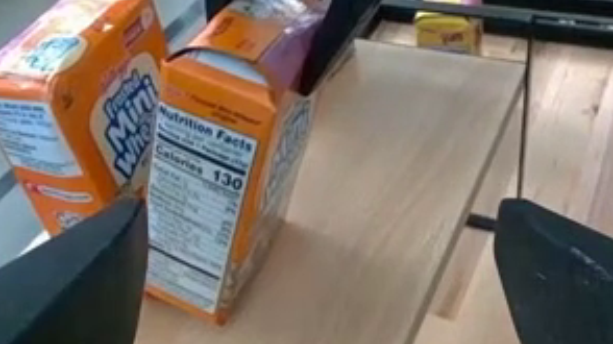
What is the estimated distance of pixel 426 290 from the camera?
0.962 feet

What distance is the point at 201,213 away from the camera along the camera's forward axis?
0.808ft

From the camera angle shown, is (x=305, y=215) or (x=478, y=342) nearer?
(x=305, y=215)

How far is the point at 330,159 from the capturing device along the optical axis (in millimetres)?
360

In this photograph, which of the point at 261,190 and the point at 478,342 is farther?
the point at 478,342

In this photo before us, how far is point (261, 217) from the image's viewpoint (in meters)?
0.259

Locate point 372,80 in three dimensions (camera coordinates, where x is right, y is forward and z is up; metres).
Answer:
(0.039, 0.405, 0.055)

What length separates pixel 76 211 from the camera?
270 millimetres

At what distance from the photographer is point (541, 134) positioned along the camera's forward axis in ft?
1.859

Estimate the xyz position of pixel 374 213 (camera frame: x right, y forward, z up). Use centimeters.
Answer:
(3.2, 32.8, -1.9)

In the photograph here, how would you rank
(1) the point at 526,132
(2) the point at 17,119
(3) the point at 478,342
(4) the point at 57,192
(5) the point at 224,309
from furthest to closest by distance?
(1) the point at 526,132 → (3) the point at 478,342 → (5) the point at 224,309 → (4) the point at 57,192 → (2) the point at 17,119

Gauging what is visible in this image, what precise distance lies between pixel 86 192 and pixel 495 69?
24.8 cm

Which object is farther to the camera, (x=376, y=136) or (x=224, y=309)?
(x=376, y=136)

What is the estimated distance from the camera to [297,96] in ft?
0.766

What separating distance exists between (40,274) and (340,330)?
220 millimetres

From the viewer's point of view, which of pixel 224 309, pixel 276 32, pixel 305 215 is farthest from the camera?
pixel 305 215

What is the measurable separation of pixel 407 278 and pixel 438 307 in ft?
0.565

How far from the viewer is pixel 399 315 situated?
28.6 centimetres

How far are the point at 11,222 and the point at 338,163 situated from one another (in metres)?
1.709

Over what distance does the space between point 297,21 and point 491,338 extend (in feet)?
0.941

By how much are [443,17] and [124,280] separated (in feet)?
1.430

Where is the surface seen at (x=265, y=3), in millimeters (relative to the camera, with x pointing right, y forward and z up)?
(-15, 234, 60)

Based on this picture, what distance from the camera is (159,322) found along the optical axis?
0.983 ft
